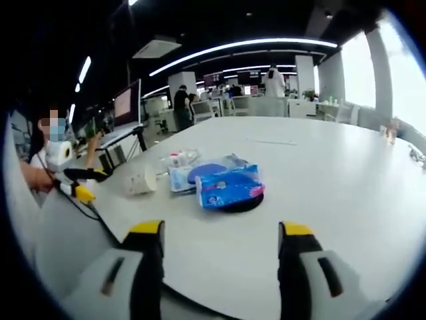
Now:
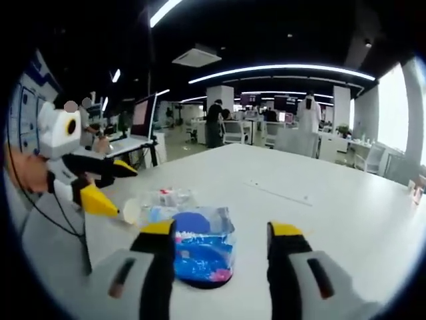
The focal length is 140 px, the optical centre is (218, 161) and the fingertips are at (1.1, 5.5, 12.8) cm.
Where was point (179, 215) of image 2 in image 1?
[194, 169]
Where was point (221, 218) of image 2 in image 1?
[233, 160]
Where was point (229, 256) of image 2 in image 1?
[257, 175]
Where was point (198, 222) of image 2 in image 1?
[214, 168]
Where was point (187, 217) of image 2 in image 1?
[202, 168]
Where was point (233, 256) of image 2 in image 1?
[260, 175]
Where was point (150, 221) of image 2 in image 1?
[172, 180]
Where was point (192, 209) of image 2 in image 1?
[204, 162]
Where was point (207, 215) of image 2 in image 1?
[219, 162]
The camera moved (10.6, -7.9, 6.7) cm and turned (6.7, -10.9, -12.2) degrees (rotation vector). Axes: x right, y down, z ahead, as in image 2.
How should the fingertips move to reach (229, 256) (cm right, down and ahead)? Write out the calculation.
In image 1: (257, 175)
Lens distortion: significant, but it mostly cancels in the depth
Corrected for the turn = (257, 175) rotated by (-6.7, 10.9, 12.2) degrees = (283, 205)
Disparity in x = 283 - 229 = 54 px
Pixels from centre = 283 - 218 = 65 px
Depth = (focal length * move right - pixels from centre * move ahead) / disparity = (140 * 10.6 - 65 * 6.7) / 54 = (1484 - 435.5) / 54 = 1048.5 / 54 = 19.4 cm
Right of the camera ≈ 1.7 cm
Down from the camera ≈ 15.7 cm
Offset = (right, down, depth) - fingertips = (1.7, 15.7, 19.4) - (1.1, 5.5, 12.8) = (0.6, 10.2, 6.6) cm
Would closing now pinch that exact spot? no
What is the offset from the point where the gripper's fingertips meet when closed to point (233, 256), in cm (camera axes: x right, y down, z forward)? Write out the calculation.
In image 1: (260, 175)
Lens distortion: significant, but it mostly cancels in the depth
Corrected for the turn = (260, 175) rotated by (-6.7, 10.9, 12.2) degrees = (286, 206)
Disparity in x = 286 - 233 = 53 px
Pixels from centre = 286 - 218 = 68 px
Depth = (focal length * move right - pixels from centre * move ahead) / disparity = (140 * 10.6 - 68 * 6.7) / 53 = (1484 - 455.6) / 53 = 1028.4 / 53 = 19.4 cm
Right of the camera ≈ 2.4 cm
Down from the camera ≈ 15.8 cm
Offset = (right, down, depth) - fingertips = (2.4, 15.8, 19.4) - (1.1, 5.5, 12.8) = (1.3, 10.3, 6.6) cm
Would closing now pinch that exact spot? no
